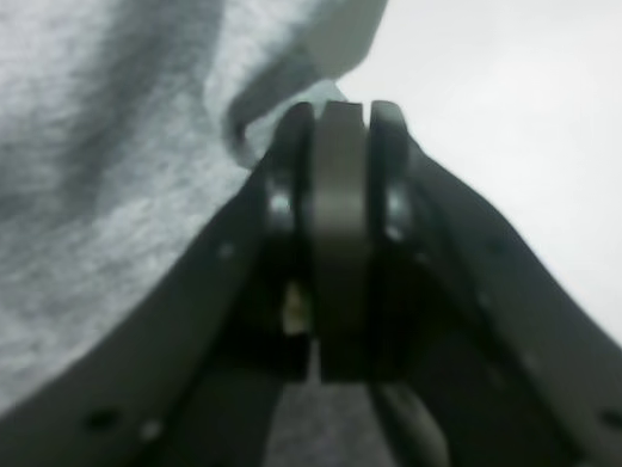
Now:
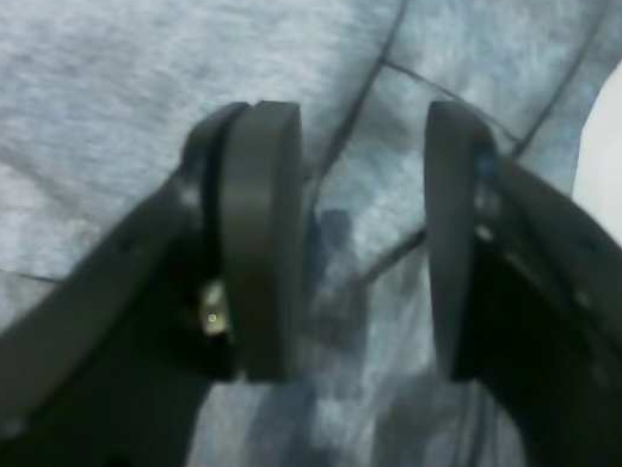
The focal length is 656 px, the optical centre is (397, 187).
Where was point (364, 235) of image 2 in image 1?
out of view
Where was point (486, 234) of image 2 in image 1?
on the gripper
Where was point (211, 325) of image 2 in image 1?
on the gripper
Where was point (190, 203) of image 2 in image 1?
on the gripper
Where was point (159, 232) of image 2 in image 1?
on the gripper
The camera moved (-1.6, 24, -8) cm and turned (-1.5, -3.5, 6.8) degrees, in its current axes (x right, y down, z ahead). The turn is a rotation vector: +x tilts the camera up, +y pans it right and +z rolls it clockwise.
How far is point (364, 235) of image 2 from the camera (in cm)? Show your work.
In image 1: out of view, so can't triangulate
Depth by eye ≈ 14.6 cm
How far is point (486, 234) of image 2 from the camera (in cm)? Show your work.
In image 1: it moves with the camera, so can't triangulate
Depth by eye ≈ 8.8 cm
